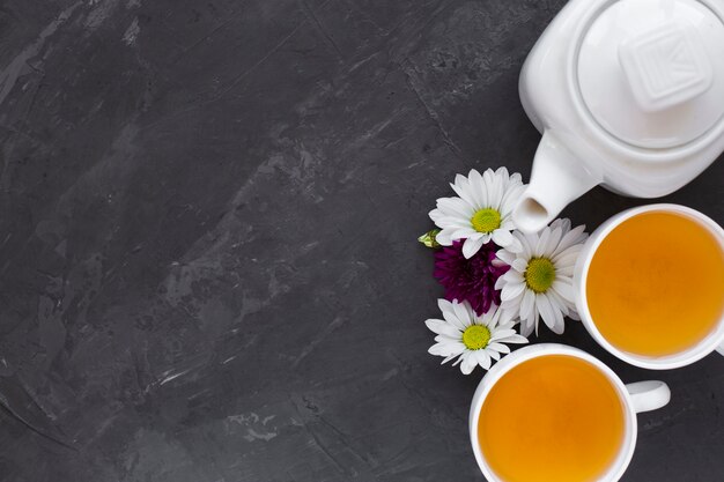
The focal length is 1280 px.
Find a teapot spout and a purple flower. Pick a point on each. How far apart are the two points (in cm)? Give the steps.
Teapot spout: at (552, 185), depth: about 63.5 cm
Purple flower: at (470, 275), depth: about 71.1 cm
Offset in the image plane: about 5.8 cm
Depth offset = 71.1 - 63.5 = 7.6 cm
Total distance = sqrt(offset in the image plane^2 + depth offset^2) = sqrt(5.8^2 + 7.6^2) = 9.6 cm
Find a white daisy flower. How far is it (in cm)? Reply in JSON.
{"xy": [541, 276], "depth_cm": 69.7}
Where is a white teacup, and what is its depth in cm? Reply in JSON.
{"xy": [589, 319], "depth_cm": 65.6}
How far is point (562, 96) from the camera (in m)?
0.622
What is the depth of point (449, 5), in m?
0.733
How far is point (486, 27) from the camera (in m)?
0.733
